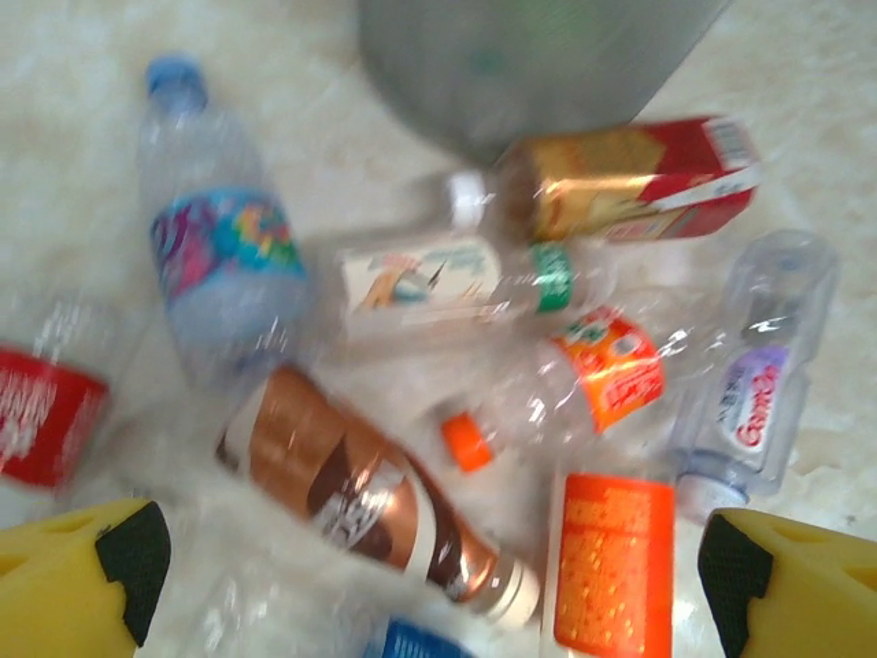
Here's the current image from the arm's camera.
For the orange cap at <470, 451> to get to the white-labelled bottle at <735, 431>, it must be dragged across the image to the right.
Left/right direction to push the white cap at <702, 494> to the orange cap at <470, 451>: left.
